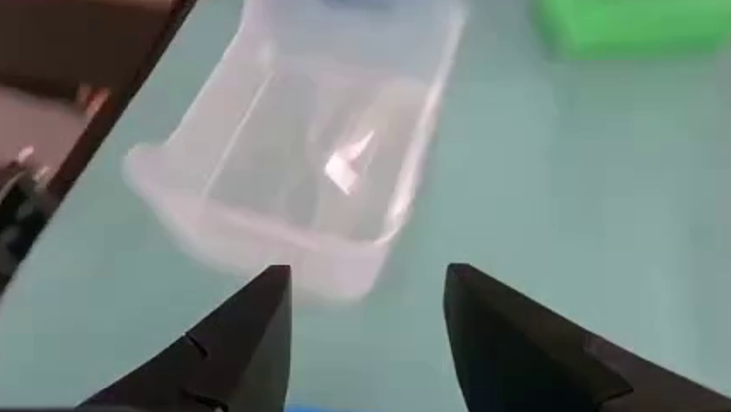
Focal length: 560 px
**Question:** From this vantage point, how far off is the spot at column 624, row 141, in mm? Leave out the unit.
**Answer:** 390

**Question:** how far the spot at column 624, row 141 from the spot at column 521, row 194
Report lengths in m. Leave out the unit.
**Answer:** 0.091

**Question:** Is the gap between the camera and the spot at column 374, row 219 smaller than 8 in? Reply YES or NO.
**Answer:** NO

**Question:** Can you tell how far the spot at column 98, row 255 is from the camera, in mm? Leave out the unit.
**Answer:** 317

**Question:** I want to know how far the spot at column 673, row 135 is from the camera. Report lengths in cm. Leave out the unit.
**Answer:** 39.4

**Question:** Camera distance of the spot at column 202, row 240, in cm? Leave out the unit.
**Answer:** 30.2

